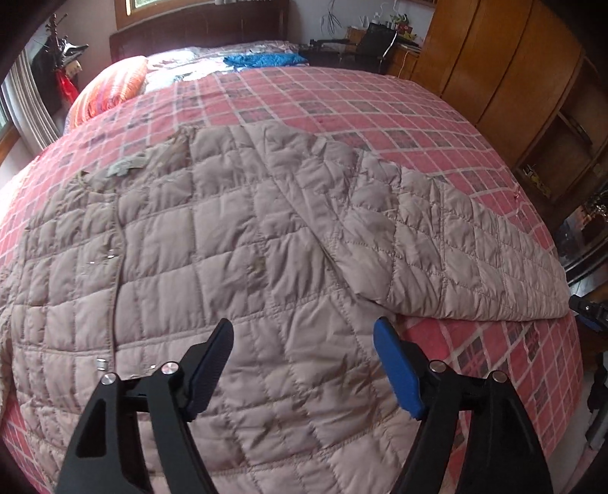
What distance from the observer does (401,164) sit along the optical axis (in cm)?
28.8

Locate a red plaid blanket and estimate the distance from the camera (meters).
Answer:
(380, 113), 0.342 meters

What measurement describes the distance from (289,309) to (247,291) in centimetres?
3.7

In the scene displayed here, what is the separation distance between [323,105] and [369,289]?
12.54 inches

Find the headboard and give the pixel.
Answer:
(198, 30)

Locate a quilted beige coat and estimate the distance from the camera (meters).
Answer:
[213,243], 0.202 meters

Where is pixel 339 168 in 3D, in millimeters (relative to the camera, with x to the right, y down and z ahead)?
(40, -100, 244)

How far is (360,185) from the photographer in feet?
0.780

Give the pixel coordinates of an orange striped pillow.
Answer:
(110, 91)

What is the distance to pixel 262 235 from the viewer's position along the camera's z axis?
212 mm

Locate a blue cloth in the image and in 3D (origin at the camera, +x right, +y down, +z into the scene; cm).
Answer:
(265, 60), at (-22.1, -116.2, 98.4)

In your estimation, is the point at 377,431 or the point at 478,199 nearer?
the point at 377,431

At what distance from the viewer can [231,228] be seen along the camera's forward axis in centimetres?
21.0

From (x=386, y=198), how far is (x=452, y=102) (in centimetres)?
160.5

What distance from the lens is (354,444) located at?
138 millimetres

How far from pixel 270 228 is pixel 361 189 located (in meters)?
0.104

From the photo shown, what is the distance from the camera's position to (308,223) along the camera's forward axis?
21.7 cm

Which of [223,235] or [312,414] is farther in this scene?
[223,235]

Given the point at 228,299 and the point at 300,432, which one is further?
the point at 228,299

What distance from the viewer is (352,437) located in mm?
142

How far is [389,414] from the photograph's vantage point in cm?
15.3

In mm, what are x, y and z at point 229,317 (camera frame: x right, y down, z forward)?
(-58, 46, 173)
